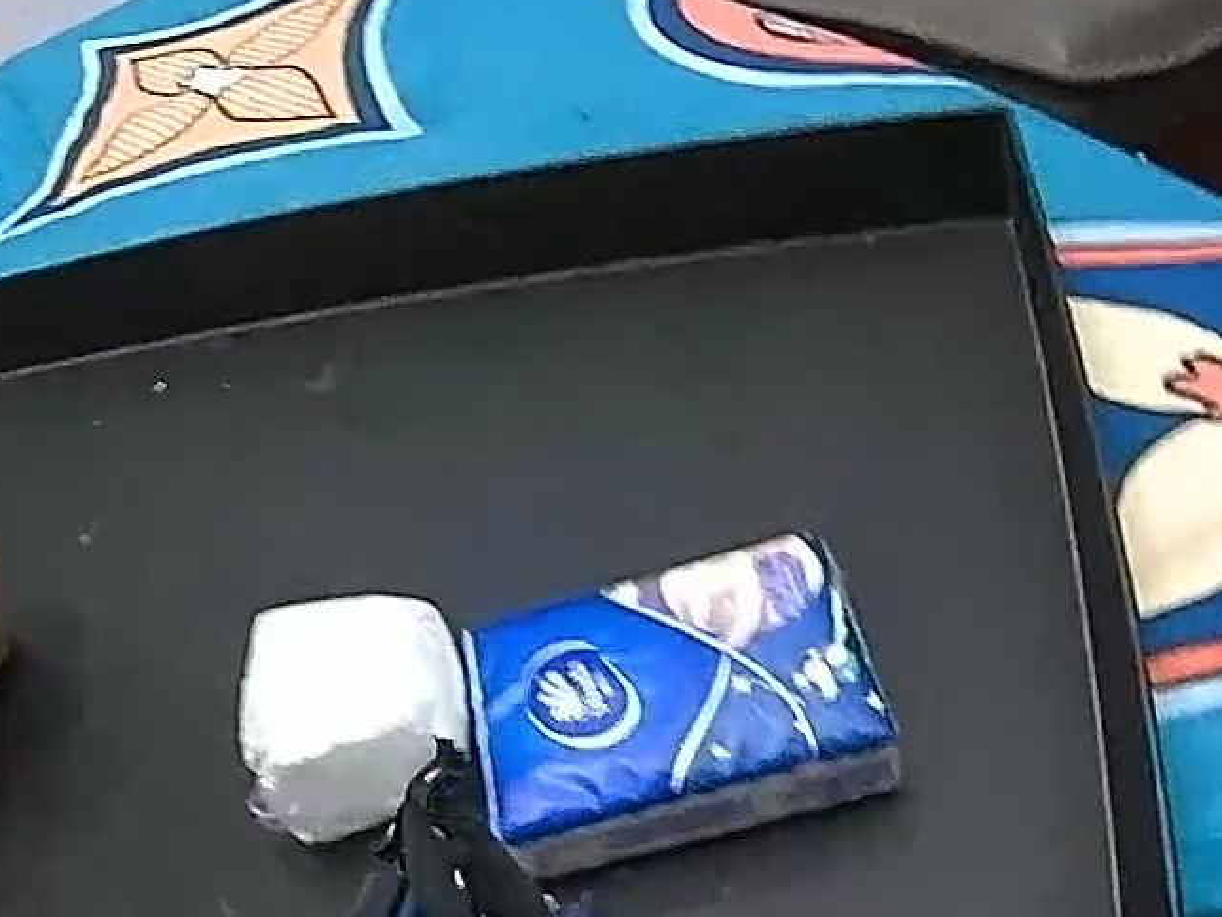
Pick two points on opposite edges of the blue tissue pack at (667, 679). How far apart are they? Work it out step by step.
True span: about 5.0 cm
Opposite edges: (640, 580), (713, 840)
Span in the image = sqrt((713 - 640)^2 + (840 - 580)^2) = 270 px
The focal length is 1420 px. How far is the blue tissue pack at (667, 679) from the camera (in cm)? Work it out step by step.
Depth = focal length * true span / span in the image = 1420 * 5.0 / 270 = 26.3 cm
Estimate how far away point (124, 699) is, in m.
0.314
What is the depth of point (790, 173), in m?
0.343
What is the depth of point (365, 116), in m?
0.499
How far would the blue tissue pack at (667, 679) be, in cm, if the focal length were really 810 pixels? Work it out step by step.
Depth = focal length * true span / span in the image = 810 * 5.0 / 270 = 15.0 cm
